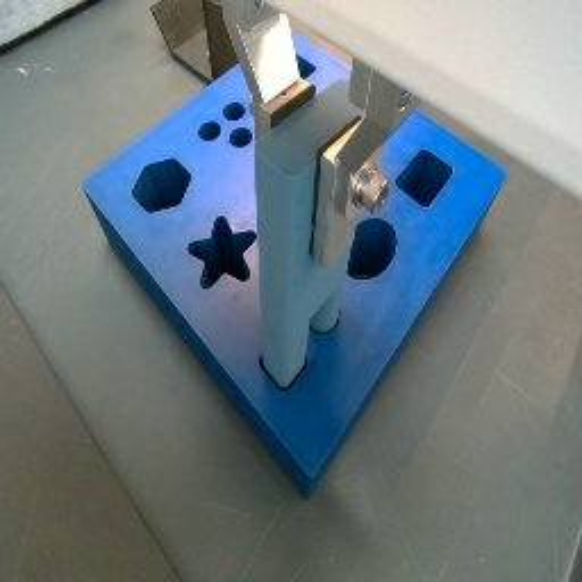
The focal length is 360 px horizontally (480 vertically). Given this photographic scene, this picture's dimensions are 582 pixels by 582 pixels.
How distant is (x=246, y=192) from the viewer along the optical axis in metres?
0.260

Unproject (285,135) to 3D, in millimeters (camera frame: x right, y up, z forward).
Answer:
(0, 40, 121)

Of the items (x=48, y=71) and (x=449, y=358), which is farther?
(x=48, y=71)

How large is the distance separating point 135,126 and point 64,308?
0.165 metres

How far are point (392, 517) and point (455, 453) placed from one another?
55mm

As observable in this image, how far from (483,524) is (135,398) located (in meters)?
0.232

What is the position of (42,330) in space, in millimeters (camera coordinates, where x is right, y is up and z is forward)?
(-184, -21, 268)

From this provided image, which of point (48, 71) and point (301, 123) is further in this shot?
point (48, 71)

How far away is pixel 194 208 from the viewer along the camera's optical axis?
253 mm

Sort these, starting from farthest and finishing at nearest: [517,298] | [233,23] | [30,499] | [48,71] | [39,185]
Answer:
1. [48,71]
2. [39,185]
3. [517,298]
4. [30,499]
5. [233,23]

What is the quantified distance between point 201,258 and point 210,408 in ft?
0.258

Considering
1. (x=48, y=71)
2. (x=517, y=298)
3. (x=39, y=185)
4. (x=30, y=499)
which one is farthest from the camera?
(x=48, y=71)

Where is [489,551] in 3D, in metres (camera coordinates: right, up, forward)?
(0.122, -0.115, 0.209)

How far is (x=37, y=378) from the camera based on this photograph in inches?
9.26

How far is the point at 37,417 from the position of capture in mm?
221

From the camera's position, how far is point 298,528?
0.702 feet

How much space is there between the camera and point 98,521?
0.644 feet

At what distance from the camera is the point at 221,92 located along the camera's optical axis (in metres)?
0.309

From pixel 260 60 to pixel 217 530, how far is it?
0.194 m

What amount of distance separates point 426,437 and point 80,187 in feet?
1.090

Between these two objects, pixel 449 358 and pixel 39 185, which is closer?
pixel 449 358

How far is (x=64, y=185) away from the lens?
0.330 metres

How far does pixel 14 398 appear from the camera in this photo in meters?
0.223
